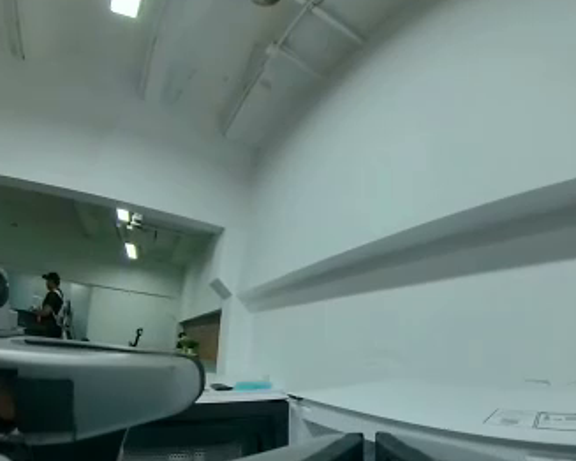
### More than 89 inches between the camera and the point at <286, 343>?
No.

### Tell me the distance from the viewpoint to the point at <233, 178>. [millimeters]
2579 millimeters.

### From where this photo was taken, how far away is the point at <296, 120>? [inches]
79.0 inches.

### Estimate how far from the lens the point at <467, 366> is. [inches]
21.2 inches.

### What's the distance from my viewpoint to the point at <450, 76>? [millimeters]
803 millimeters.

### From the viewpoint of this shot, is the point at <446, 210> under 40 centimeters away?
No.

